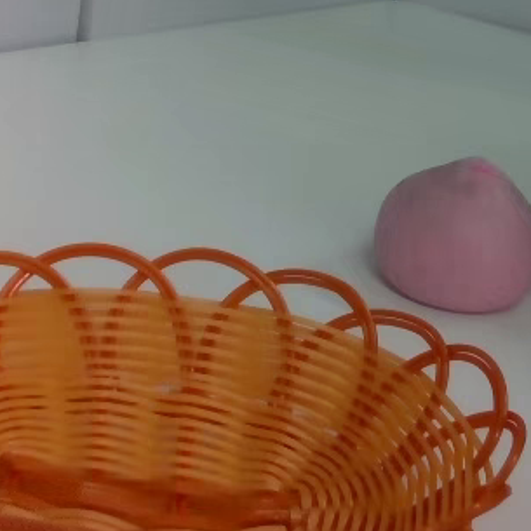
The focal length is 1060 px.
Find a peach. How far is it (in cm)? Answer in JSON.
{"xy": [458, 237], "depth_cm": 37.9}
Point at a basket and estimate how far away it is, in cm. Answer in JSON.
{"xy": [133, 423], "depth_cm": 28.3}
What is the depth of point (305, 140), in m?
0.54
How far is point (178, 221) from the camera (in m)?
0.42
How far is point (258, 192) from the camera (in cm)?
46.4
